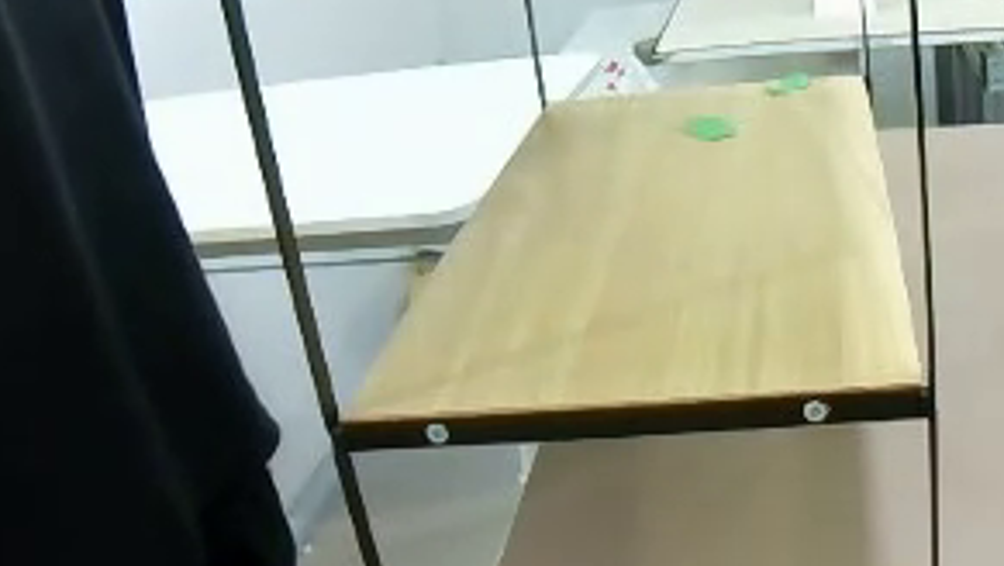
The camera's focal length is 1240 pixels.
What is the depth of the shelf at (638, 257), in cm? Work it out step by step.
True size ≈ 19.8 cm
Endpoints: (424, 276), (895, 235)
Size in pixels = √((895 - 424)² + (276 - 235)²) = 473 px
Depth = focal length · true size / size in pixels = 1240 · 19.8 / 473 = 51.9 cm
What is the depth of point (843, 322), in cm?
43.7
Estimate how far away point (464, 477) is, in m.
2.278
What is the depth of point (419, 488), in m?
2.246
